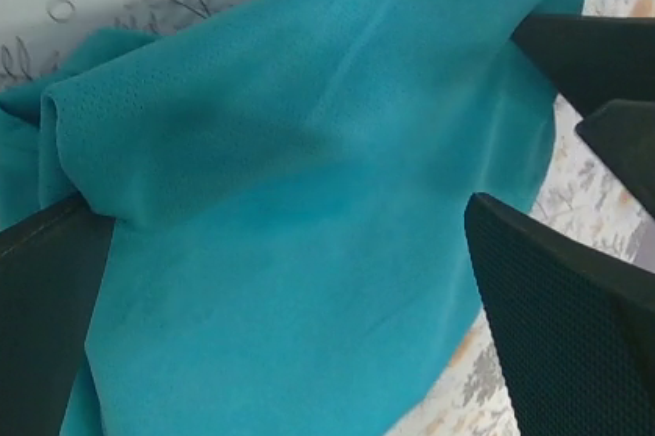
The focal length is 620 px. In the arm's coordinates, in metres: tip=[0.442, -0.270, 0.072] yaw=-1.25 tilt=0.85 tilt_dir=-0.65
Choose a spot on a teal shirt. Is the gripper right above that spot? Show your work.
Teal shirt: pixel (302, 157)
Where the gripper would land: (242, 179)
Gap right in the picture ≈ 0.020 m
Gap up in the picture ≈ 0.000 m
Picture right, in the arm's axes = (cos(yaw), sin(yaw)) = (cos(-1.25), sin(-1.25)) = (0.315, -0.949)
Picture up, in the arm's axes = (-sin(yaw), cos(yaw)) = (0.949, 0.315)
Move = gap right × picture right + gap up × picture up = 0.020 × (0.315, -0.949) + 0.000 × (0.949, 0.315) = (0.006, -0.019) m
New position = tip + move = (0.442, -0.270) + (0.006, -0.019) = (0.448, -0.289) m
Distance to move = √(0.006² + (-0.019)²) = 0.01992 m
Lined up (within 0.02 m)? 0.01992 < 0.02, so yes
